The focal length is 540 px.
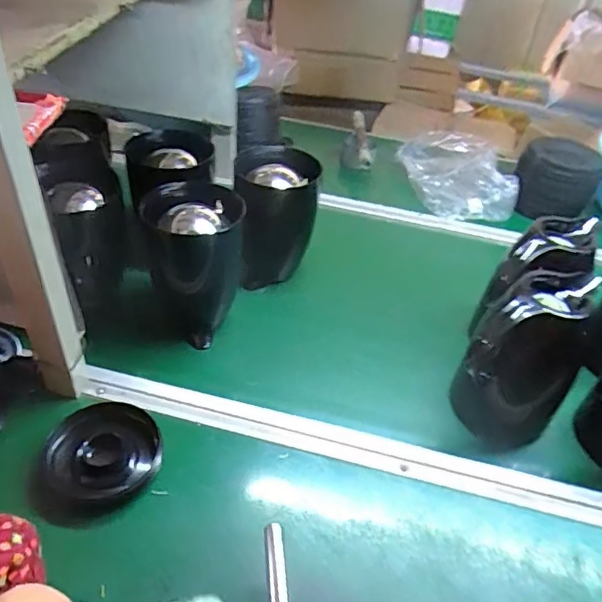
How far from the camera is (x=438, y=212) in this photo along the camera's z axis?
105.8cm

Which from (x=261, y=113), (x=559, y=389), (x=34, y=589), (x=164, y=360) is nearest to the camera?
(x=34, y=589)

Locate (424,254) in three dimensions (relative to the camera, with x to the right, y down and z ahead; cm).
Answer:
(23.5, -8.8, 102.4)

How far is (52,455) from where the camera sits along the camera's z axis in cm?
58.2

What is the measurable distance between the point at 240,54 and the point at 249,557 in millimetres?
1099

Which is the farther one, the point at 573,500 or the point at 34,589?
the point at 573,500

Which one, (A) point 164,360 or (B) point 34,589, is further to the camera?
(A) point 164,360

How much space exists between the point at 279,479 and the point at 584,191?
2.946ft

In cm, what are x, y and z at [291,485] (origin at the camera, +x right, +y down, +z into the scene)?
(-1.1, 20.7, 60.0)

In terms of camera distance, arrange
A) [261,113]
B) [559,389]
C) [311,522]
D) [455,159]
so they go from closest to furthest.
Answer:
[311,522]
[559,389]
[261,113]
[455,159]

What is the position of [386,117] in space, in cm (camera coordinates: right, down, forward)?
(28.9, -62.1, 181.6)

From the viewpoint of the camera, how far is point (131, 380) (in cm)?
68.2

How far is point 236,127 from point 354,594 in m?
0.858

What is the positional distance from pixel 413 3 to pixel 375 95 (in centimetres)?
29.1

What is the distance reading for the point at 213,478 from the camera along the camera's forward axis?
59.8 centimetres

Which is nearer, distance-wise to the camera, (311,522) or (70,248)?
(311,522)

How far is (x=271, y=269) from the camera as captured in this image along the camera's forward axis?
85.2 centimetres

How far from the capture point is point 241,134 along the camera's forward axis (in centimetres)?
107.3

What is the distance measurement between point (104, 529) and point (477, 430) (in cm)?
44.9

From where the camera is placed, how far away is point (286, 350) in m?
0.758

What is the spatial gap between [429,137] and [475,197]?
220mm

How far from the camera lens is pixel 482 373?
2.097 feet

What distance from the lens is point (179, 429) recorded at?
2.113ft
